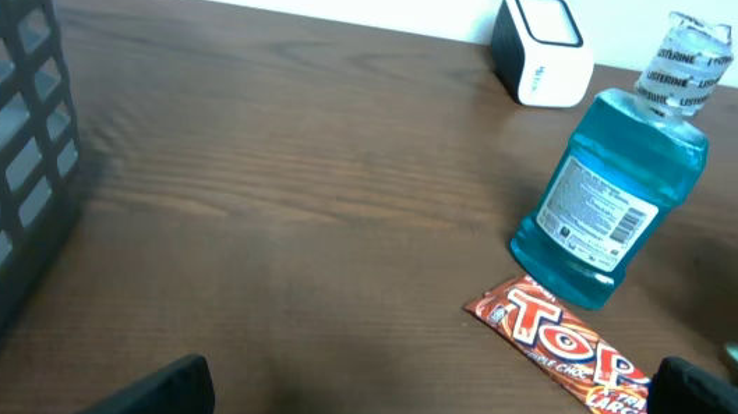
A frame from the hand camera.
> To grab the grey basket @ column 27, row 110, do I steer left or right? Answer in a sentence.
The side of the gripper that the grey basket is on is the left.
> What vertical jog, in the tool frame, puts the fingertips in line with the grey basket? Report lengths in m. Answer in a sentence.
From the hand camera's perspective, the grey basket is offset from the gripper centerline by 0.031 m up.
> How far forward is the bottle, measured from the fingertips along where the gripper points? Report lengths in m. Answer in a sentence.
Depth-wise, along the approach, the bottle lies in front of the fingers by 0.160 m.
